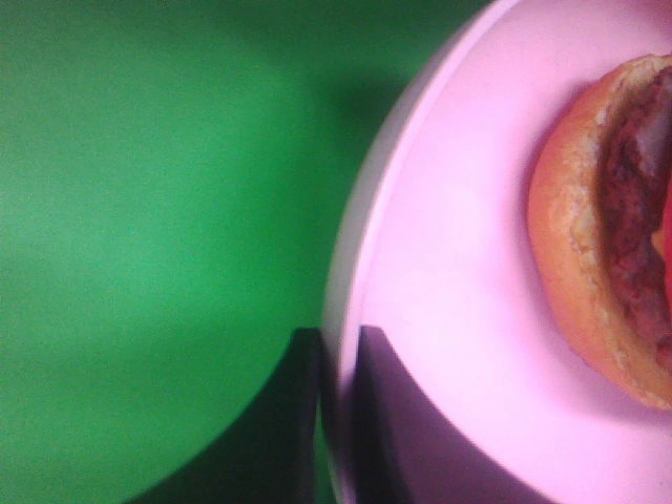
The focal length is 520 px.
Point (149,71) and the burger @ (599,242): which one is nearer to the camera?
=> the burger @ (599,242)
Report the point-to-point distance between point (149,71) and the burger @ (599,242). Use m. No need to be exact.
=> approx. 0.15 m
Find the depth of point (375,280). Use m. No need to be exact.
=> approx. 0.13 m
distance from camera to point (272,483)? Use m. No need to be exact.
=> approx. 0.06 m
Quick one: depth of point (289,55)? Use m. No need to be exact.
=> approx. 0.20 m
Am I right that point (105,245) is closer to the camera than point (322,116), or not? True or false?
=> true
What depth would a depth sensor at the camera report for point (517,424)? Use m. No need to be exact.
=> approx. 0.16 m
